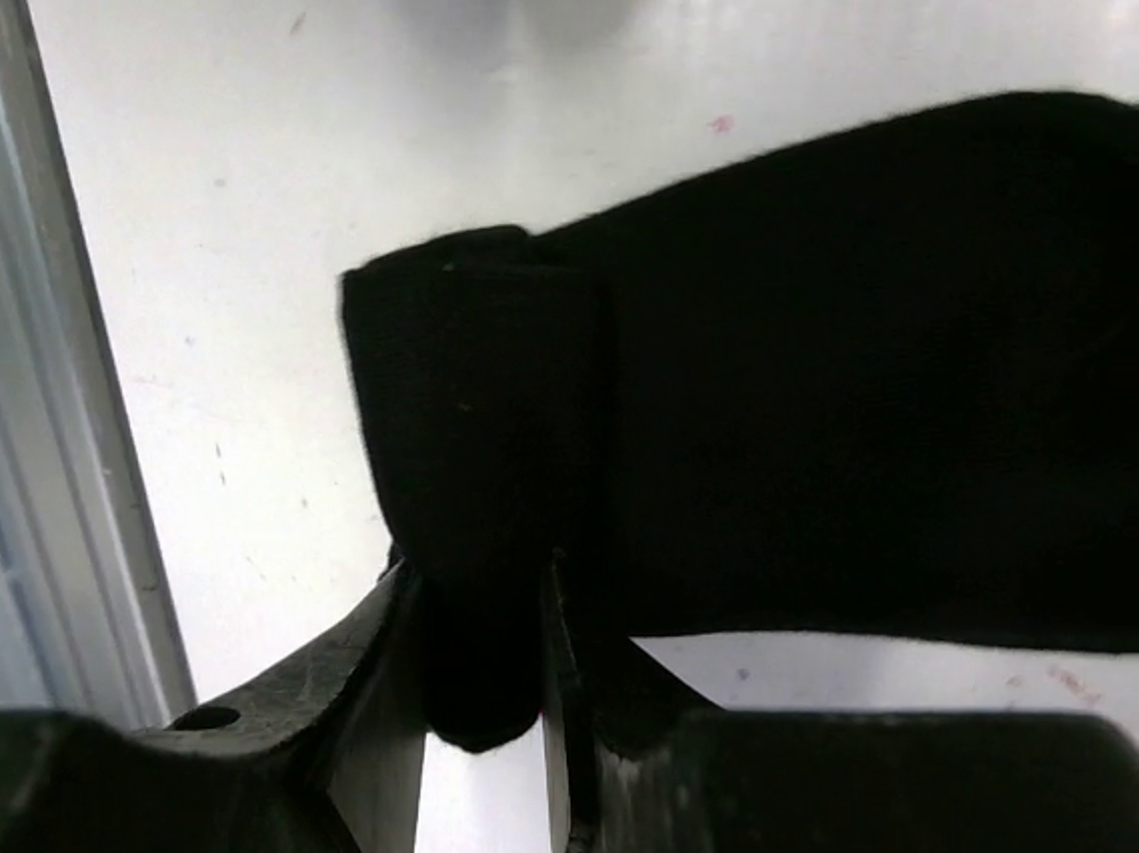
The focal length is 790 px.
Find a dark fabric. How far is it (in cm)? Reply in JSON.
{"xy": [811, 387], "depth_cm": 12.3}
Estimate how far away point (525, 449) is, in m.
0.128
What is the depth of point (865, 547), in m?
0.129
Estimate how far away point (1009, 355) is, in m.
0.111
